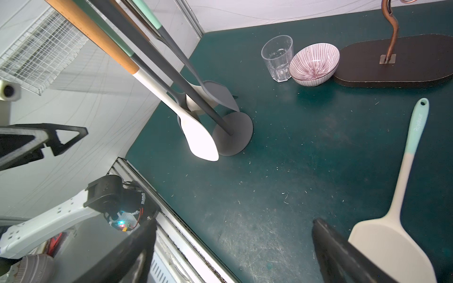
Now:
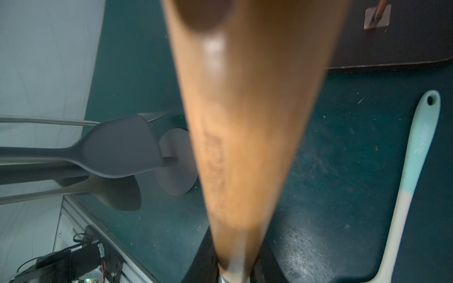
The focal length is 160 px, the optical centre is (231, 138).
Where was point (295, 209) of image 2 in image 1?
[325, 168]
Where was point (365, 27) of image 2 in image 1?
[380, 63]
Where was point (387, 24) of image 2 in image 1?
[394, 62]
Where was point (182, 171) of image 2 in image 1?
[234, 141]
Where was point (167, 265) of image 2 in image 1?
[203, 213]
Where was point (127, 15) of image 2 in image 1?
[211, 47]
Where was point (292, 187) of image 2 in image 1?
[324, 154]
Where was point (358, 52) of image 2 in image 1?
[376, 75]
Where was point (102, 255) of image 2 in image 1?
[142, 202]
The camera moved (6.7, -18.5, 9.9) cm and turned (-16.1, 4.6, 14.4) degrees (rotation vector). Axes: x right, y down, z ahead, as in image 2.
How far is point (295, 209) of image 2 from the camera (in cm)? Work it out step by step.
Same point in image 1: (325, 168)
Lens distortion: small
With the camera's turn undone = (325, 168) rotated by (16.1, -4.6, -14.4) degrees = (308, 101)
Parallax in y = 101 - 209 = -108 px
Pixels from centre = 101 - 138 = -37 px
Depth = (focal length * move down - pixels from centre * move ahead) / parallax = (160 * (-18.5) - (-37) * 9.9) / (-108) = (-2960 - (-366.3)) / (-108) = -2593.7 / (-108) = 24.0 cm
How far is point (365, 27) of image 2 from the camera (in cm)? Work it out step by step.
Same point in image 1: (380, 63)
Lens distortion: small, but non-square pixels can throw off triangulation
Depth ≈ 21.0 cm
